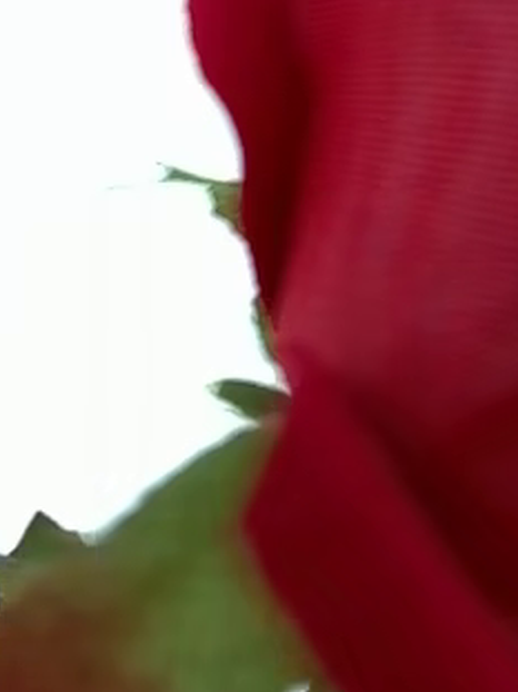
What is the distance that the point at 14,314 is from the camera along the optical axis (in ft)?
0.842

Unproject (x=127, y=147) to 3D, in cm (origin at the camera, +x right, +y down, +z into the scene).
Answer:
(-3.9, -5.9, 26.0)

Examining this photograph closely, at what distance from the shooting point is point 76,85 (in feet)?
0.837

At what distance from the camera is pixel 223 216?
0.266 m

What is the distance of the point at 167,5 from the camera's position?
10.21 inches

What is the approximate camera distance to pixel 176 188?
0.265 meters

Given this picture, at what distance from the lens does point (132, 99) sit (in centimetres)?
25.9

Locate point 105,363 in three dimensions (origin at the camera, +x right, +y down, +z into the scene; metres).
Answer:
(-0.046, 0.005, 0.264)

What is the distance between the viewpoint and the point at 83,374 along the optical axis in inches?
10.35

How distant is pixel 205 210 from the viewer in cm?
26.8

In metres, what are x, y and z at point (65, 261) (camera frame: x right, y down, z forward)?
(-0.057, -0.025, 0.259)

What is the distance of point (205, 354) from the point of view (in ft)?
0.890
